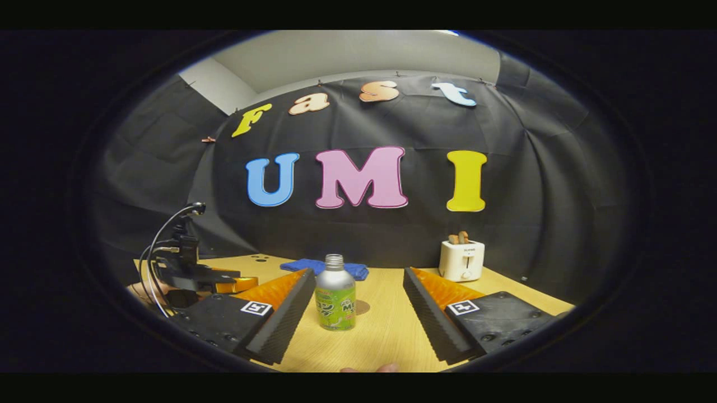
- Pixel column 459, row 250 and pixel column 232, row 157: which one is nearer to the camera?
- pixel column 459, row 250
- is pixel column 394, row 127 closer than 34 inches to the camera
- yes
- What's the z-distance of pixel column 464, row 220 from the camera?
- approx. 23.1 inches
